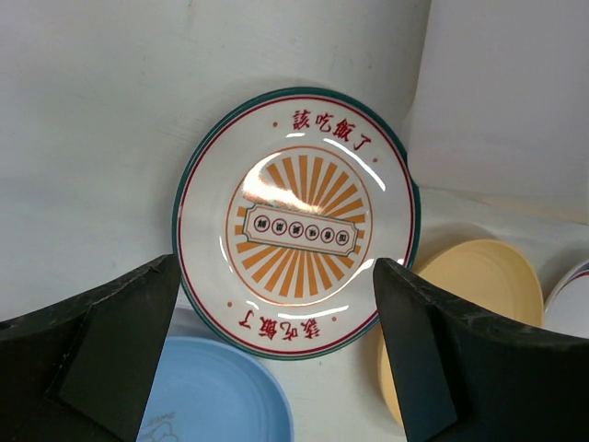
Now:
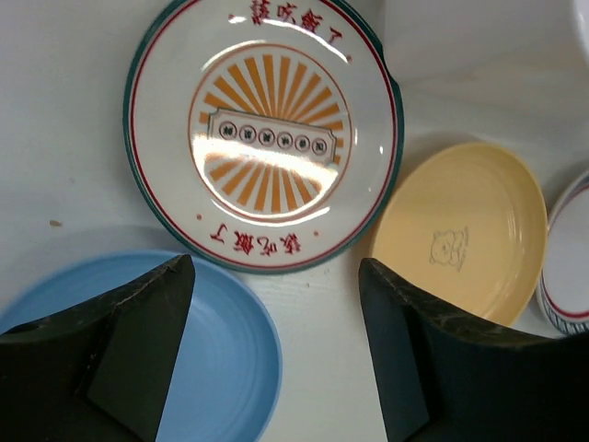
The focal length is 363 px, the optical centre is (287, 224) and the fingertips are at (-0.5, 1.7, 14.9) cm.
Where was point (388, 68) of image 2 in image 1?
[410, 170]
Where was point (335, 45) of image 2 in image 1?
[364, 149]
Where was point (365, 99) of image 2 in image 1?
[387, 195]
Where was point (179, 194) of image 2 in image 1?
[214, 283]
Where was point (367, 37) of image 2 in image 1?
[393, 143]
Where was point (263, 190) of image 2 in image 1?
[289, 277]
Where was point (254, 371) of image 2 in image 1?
out of view
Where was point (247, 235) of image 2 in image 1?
[271, 320]
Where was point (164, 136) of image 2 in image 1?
[205, 229]
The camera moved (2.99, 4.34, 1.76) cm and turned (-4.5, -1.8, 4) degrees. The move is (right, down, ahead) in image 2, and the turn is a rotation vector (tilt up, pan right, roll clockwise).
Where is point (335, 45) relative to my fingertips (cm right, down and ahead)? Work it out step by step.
Same point in image 1: (364, 149)
Lens distortion: small
Without the rotation = (364, 149) rotated by (4.5, 1.8, -4) degrees = (371, 112)
Shift in y = 112 - 45 = 67 px
Pixels from centre = 112 - 224 = -112 px
Depth = (focal length * move down - pixels from centre * move ahead) / shift = (363 * 4.34 - (-112) * 1.76) / 67 = (1575.42 - (-197.12)) / 67 = 1772.54 / 67 = 26.5 cm
Right of the camera = (x - centre x) * depth / focal length = (335 - 287) * 26.5 / 363 = 3.5 cm
Down from the camera = (y - centre y) * depth / focal length = (45 - 224) * 26.5 / 363 = -13.1 cm
Offset = (right, down, depth) - fingertips = (3.5, -13.1, 26.5) - (-0.5, 1.7, 14.9) = (4.0, -14.8, 11.6) cm
If I closed now, would that point be between the fingertips? no
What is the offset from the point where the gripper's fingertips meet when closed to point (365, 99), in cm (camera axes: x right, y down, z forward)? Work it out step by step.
Same point in image 1: (387, 195)
Lens distortion: small
Without the rotation = (387, 195) rotated by (4.5, 1.8, -4) degrees = (397, 158)
Shift in y = 158 - 99 = 59 px
Pixels from centre = 158 - 224 = -66 px
Depth = (focal length * move down - pixels from centre * move ahead) / shift = (363 * 4.34 - (-66) * 1.76) / 59 = (1575.42 - (-116.16)) / 59 = 1691.58 / 59 = 28.7 cm
Right of the camera = (x - centre x) * depth / focal length = (365 - 287) * 28.7 / 363 = 6.2 cm
Down from the camera = (y - centre y) * depth / focal length = (99 - 224) * 28.7 / 363 = -9.9 cm
Offset = (right, down, depth) - fingertips = (6.2, -9.9, 28.7) - (-0.5, 1.7, 14.9) = (6.7, -11.6, 13.8) cm
If I closed now, would that point be between the fingertips? no
